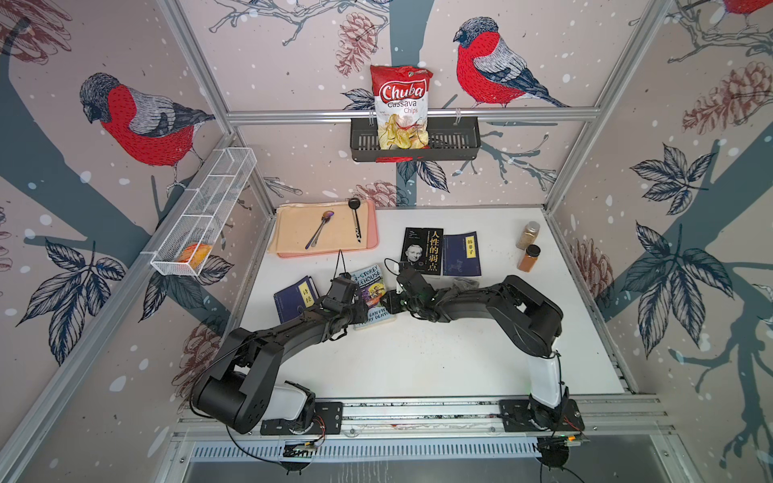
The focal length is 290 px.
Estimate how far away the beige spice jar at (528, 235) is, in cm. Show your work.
Physical span: about 11.4 cm
Edge pixels: (521, 249), (535, 221)
Span in pixels = sqrt((535 - 521)^2 + (249 - 221)^2) = 31 px
Distance from the camera = focal length * physical span / span in pixels = 290 * 11.4 / 31 = 106.6 cm
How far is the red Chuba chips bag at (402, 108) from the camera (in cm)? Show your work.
Physical span: about 22.8 cm
Edge pixels: (402, 66), (402, 149)
Span in pixels = 149 - 66 = 83 px
Distance from the camera = focal length * physical span / span in pixels = 290 * 22.8 / 83 = 79.7 cm
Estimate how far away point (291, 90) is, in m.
0.911
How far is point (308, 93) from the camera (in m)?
0.919
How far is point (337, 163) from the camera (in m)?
1.112
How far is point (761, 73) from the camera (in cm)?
54.3
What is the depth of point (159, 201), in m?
0.714
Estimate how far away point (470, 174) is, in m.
1.186
